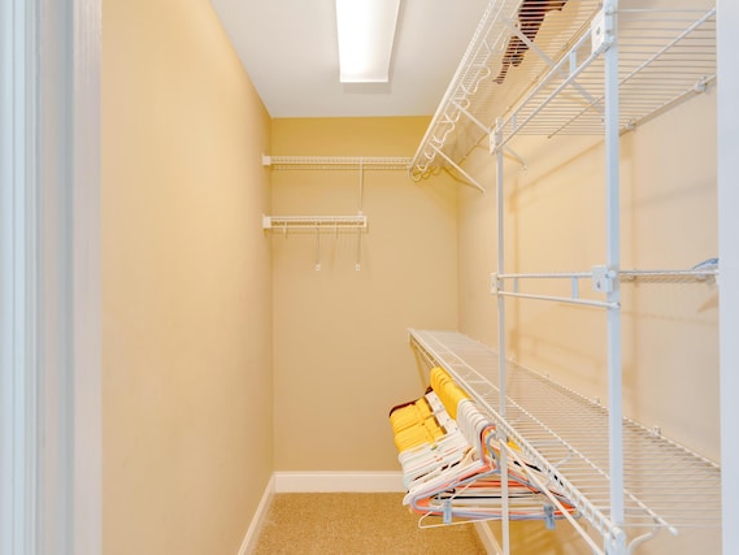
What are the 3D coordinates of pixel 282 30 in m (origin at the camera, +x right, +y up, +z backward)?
(-0.38, 1.07, -2.06)

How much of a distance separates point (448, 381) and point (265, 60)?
5.77 ft

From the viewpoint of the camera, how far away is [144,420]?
1.25 metres

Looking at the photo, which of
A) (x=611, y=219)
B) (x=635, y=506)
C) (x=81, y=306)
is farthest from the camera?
(x=635, y=506)

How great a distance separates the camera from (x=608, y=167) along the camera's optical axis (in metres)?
0.83

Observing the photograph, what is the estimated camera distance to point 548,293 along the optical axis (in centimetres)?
177

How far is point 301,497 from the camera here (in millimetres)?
3067

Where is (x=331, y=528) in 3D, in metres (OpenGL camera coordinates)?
(-0.21, -1.40, -2.66)

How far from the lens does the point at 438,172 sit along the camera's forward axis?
10.6 feet

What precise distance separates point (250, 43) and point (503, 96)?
46.3 inches

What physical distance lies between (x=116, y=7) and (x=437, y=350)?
183 centimetres

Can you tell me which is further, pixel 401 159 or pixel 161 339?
pixel 401 159

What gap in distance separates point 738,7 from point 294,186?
285 cm

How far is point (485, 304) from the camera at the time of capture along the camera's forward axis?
8.56 ft

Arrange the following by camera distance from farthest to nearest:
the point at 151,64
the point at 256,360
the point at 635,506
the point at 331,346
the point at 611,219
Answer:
the point at 331,346, the point at 256,360, the point at 151,64, the point at 635,506, the point at 611,219

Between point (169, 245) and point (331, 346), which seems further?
point (331, 346)

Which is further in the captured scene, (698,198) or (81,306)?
(698,198)

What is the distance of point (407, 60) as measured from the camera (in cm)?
238

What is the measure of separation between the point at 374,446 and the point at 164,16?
2696mm

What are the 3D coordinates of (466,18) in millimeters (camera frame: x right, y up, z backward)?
(404, 1079, -2007)

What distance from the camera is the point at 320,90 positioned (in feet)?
8.95

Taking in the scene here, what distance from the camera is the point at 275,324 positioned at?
3174 mm

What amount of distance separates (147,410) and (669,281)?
134 centimetres
